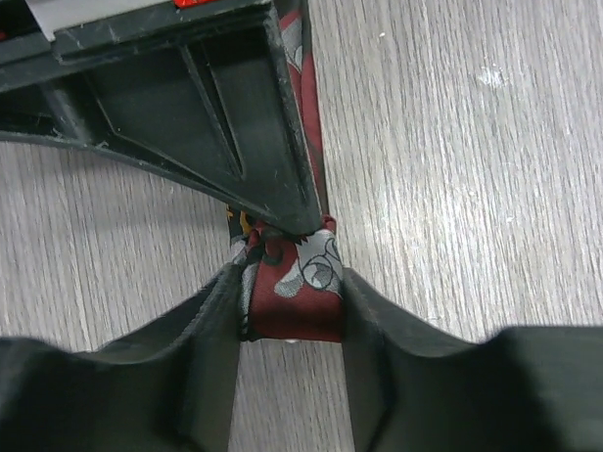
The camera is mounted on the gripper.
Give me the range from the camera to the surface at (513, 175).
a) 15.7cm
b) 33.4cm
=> a
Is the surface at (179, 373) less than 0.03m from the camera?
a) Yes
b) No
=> b
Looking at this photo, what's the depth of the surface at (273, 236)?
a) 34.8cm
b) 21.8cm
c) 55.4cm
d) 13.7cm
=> d
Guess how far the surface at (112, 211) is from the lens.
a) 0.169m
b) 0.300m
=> a
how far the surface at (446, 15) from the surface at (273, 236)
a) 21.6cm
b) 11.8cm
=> b
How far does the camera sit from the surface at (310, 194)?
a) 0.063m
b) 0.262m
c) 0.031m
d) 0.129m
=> d
